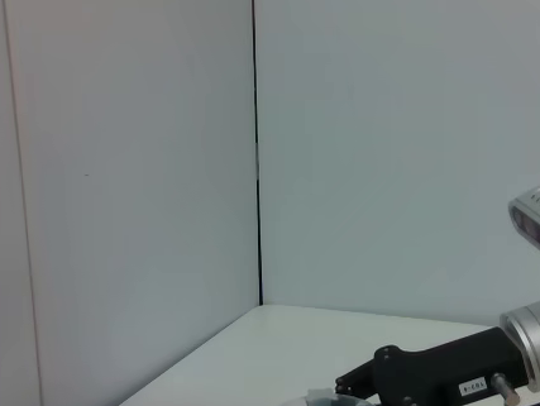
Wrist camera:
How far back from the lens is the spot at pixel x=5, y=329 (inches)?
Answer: Close to 21.9 in.
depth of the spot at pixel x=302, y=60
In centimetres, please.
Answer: The spot at pixel x=302, y=60 sits about 90.4 cm away.
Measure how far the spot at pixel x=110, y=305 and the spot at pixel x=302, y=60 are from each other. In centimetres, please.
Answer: Around 38.7 cm, point to point.
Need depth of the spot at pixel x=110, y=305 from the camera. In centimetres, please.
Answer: About 67.7 cm.
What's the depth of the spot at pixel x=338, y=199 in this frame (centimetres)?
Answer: Roughly 91.9 cm from the viewpoint.
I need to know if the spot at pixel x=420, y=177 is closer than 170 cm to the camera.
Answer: Yep
